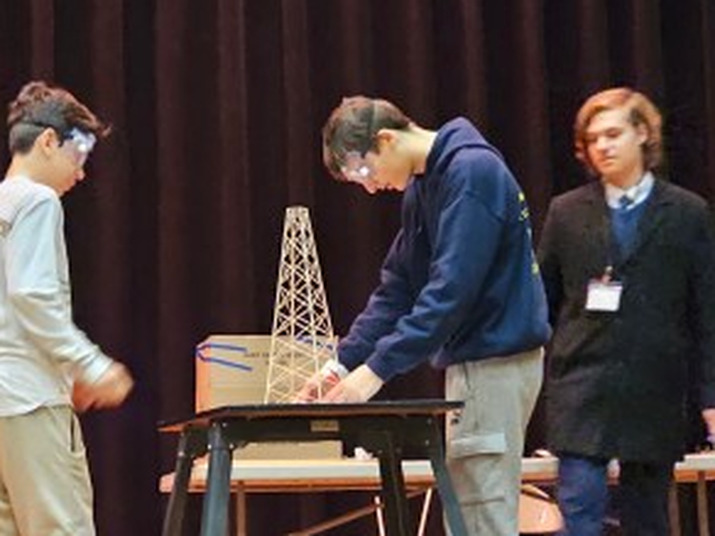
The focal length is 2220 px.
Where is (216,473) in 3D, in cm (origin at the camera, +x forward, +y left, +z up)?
(455, 29, -42)

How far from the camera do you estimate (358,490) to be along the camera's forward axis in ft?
26.4

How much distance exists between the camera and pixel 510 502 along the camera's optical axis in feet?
16.4

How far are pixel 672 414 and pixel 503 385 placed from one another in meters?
0.72

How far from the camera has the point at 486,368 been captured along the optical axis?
5.01 meters

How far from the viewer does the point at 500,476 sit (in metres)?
4.97

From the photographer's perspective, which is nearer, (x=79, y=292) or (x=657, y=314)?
(x=657, y=314)

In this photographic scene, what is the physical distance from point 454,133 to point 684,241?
906 mm

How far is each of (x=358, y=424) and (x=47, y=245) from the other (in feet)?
2.51

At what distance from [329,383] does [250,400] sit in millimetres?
1463

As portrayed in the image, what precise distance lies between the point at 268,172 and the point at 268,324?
59 centimetres

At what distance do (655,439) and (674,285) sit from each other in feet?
1.43

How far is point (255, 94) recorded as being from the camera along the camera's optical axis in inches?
322

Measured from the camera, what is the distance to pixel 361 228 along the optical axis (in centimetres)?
815

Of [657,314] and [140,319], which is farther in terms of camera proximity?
[140,319]

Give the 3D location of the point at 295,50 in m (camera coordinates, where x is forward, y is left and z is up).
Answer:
(8.11, 0.23, 0.80)

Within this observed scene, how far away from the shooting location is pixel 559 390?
562 cm

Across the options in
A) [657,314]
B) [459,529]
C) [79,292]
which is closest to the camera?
[459,529]

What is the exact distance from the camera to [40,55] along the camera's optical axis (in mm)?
7864

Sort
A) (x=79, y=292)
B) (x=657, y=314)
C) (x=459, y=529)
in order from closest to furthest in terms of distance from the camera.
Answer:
(x=459, y=529), (x=657, y=314), (x=79, y=292)

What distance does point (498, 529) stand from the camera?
196 inches

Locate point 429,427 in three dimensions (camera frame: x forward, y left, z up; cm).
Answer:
(469, -15, -34)
